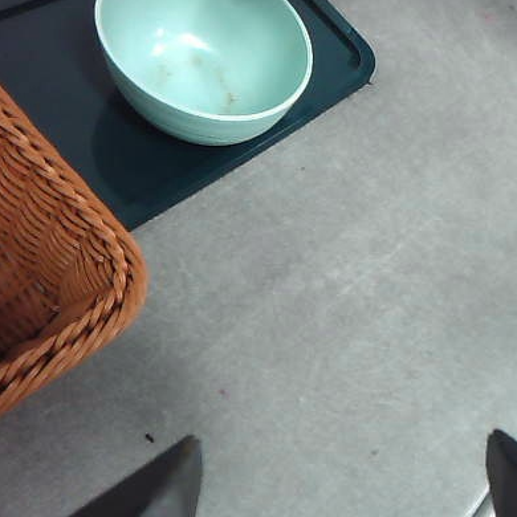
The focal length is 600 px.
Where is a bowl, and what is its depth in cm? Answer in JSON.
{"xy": [211, 62], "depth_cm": 39.9}
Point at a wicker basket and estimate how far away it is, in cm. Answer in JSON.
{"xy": [47, 264], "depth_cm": 29.4}
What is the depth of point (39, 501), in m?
0.28
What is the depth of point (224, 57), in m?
0.40
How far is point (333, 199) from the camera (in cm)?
40.0
